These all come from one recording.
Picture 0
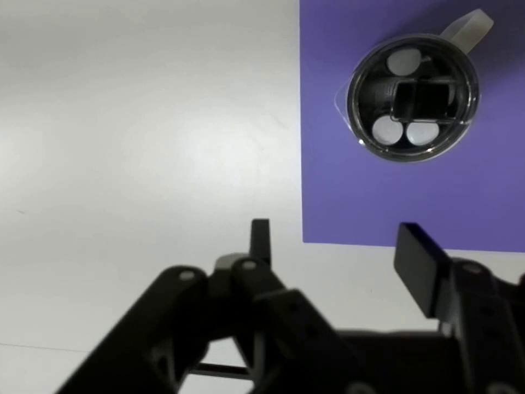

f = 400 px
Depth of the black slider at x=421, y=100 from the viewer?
Maybe 0.276 metres.
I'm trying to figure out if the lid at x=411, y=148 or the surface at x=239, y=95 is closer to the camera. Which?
Pretty sure it's the lid at x=411, y=148.
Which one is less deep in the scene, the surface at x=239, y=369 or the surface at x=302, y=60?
I'd say the surface at x=302, y=60.
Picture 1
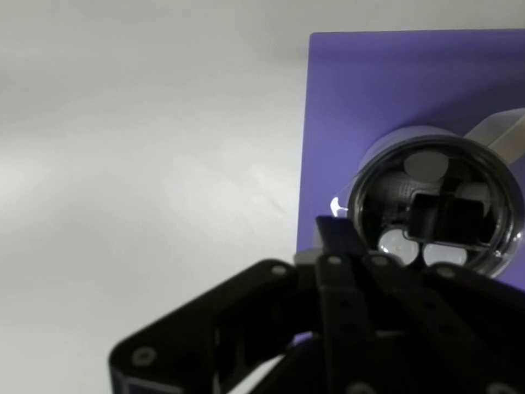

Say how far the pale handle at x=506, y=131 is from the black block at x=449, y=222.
Roughly 0.053 metres in a straight line.
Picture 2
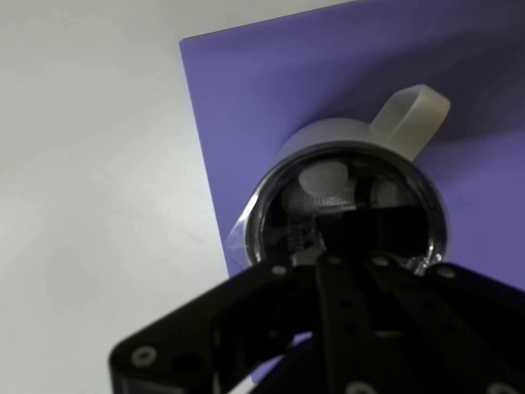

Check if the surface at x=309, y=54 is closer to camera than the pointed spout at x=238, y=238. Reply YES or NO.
NO
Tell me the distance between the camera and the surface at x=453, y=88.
Around 0.239 metres.
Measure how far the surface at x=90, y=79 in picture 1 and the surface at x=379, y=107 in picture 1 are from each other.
0.248 metres
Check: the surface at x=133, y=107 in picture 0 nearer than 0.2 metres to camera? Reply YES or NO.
NO
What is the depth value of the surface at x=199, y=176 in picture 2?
Roughly 0.280 metres.
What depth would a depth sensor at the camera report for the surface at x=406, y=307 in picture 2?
Close to 0.097 metres.
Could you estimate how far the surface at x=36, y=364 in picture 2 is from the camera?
About 0.354 metres from the camera.
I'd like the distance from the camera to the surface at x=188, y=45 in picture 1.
Maybe 0.323 metres.
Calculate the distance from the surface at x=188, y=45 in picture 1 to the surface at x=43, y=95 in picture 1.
About 0.154 metres.
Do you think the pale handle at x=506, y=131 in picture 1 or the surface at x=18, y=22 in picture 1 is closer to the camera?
It looks like the pale handle at x=506, y=131 in picture 1 is nearer.
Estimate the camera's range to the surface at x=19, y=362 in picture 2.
About 0.357 metres.
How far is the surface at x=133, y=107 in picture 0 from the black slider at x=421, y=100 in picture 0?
Best guess: 0.284 metres.
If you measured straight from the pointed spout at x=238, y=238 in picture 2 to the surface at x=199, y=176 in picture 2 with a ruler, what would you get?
0.109 metres
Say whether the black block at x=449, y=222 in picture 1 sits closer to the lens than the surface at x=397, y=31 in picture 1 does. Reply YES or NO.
YES
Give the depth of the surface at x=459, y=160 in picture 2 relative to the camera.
It's 0.251 metres away.
